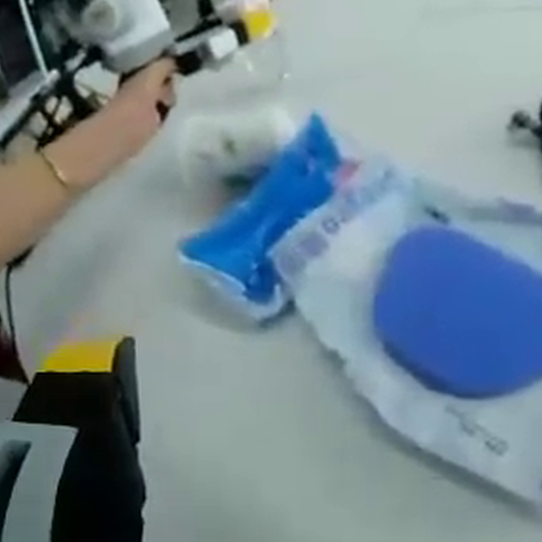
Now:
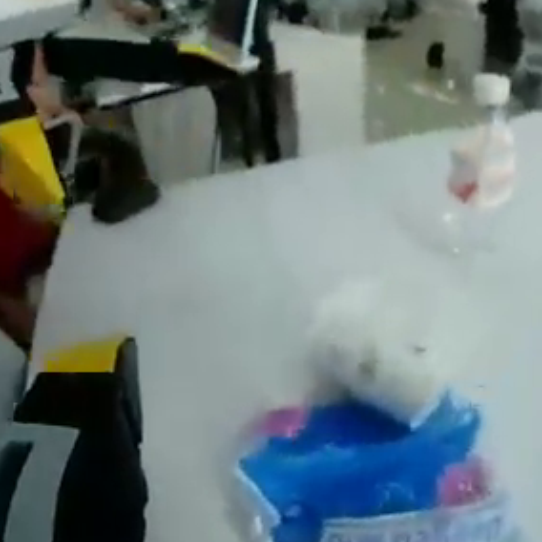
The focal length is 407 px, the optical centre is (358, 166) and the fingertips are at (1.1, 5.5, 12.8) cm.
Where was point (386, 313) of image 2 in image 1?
[221, 114]
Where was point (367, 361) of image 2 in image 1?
[225, 143]
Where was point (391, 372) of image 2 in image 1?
[243, 138]
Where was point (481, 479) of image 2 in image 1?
[358, 162]
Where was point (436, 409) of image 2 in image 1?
[292, 140]
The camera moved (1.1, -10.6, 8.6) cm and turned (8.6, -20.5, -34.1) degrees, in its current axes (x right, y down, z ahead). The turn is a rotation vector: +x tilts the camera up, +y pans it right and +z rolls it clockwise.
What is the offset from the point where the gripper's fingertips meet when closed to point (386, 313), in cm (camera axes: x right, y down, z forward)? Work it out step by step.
In image 1: (221, 114)
Lens distortion: too large to triangulate
Estimated depth ≈ 23.5 cm
Right of the camera ≈ 1.7 cm
Down from the camera ≈ 9.0 cm
From the fingertips = (right, down, depth) - fingertips = (1.7, 9.0, 23.5) - (1.1, 5.5, 12.8) = (0.6, 3.5, 10.7) cm
Would closing now pinch that exact spot? no
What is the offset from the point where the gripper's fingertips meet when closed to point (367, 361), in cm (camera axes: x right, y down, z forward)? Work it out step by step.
In image 1: (225, 143)
Lens distortion: too large to triangulate
Estimated depth ≈ 21.0 cm
Right of the camera ≈ 0.5 cm
Down from the camera ≈ 11.0 cm
From the fingertips = (right, down, depth) - fingertips = (0.5, 11.0, 21.0) - (1.1, 5.5, 12.8) = (-0.6, 5.5, 8.2) cm
Would closing now pinch that exact spot? no
